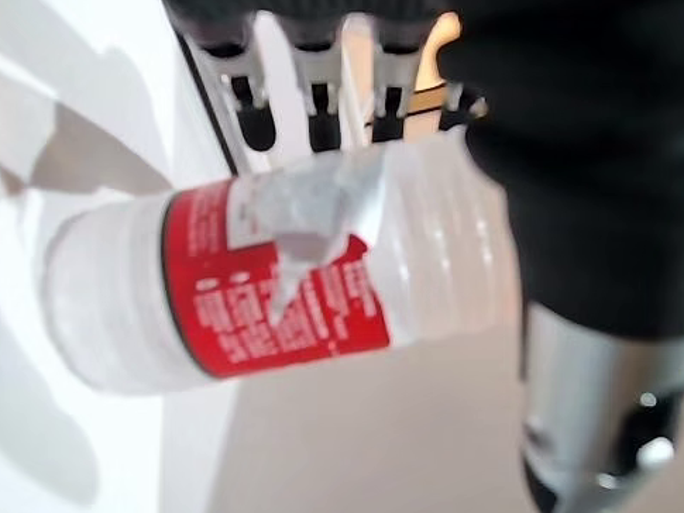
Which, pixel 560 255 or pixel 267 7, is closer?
pixel 560 255

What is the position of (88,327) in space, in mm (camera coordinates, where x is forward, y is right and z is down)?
(99, -55, 16)

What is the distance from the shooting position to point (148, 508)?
0.13 metres

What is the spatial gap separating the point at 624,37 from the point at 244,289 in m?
0.07

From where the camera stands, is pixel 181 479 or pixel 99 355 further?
pixel 181 479

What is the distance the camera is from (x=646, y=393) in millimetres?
58

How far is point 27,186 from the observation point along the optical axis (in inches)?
4.09

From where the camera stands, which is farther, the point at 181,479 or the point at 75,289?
the point at 181,479

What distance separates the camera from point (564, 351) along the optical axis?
0.198 ft

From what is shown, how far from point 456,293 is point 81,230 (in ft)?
0.28

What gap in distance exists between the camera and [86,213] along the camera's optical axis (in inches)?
4.33

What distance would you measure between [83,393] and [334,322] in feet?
0.21

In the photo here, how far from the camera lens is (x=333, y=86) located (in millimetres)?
163

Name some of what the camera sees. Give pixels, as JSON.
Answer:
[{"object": "bottle", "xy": [292, 293]}]

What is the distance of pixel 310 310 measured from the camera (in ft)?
0.30

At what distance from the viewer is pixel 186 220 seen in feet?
0.32

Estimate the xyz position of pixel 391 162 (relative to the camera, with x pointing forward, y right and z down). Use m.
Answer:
(0.093, 0.010, -0.019)

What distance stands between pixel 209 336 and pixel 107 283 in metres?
0.02
